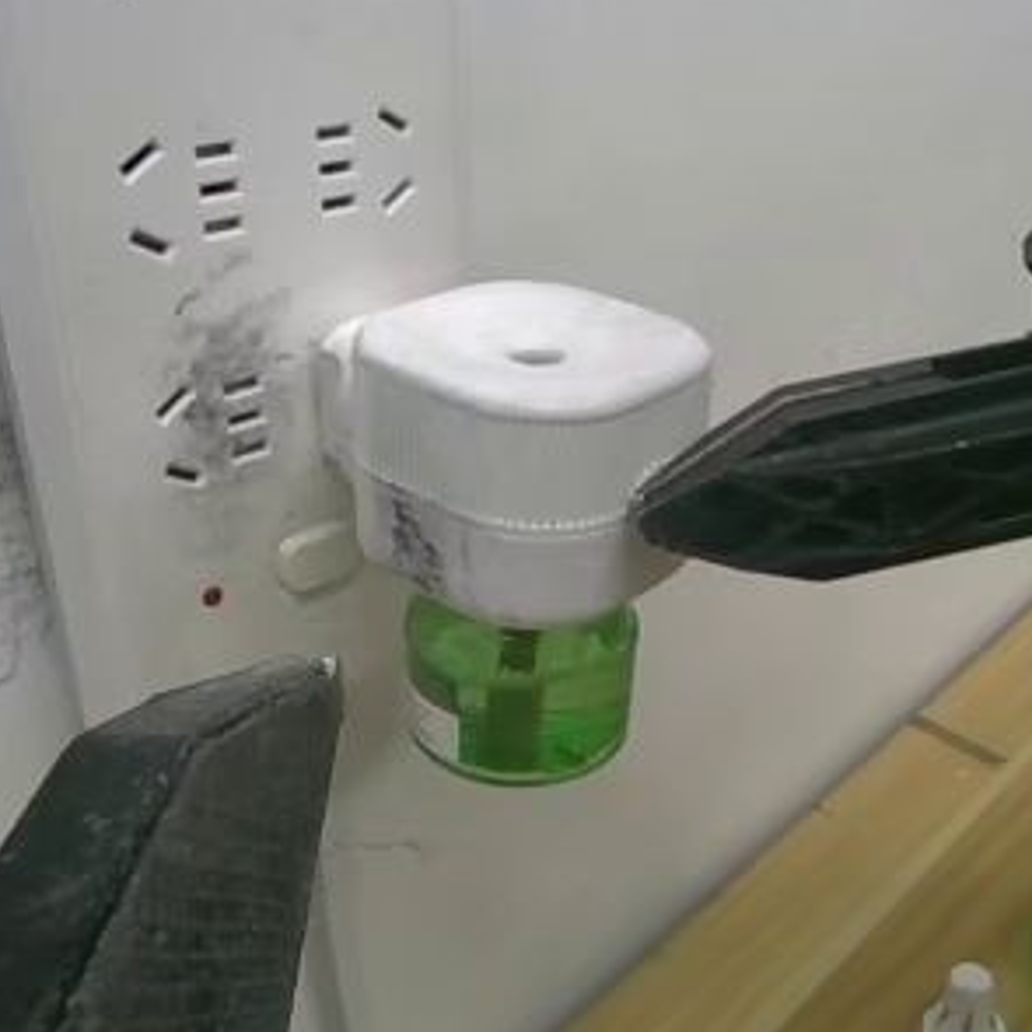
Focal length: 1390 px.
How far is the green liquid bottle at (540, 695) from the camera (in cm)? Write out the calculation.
Actual size ≈ 3.8 cm
Edges: (409, 687), (629, 702)
Size in pixels = √((629 − 409)² + (702 − 687)²) = 221 px
Depth = focal length × actual size / size in pixels = 1390 × 3.8 / 221 = 23.9 cm
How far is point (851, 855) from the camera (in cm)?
48.5
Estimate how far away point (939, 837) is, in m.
0.49
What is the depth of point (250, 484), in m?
0.24
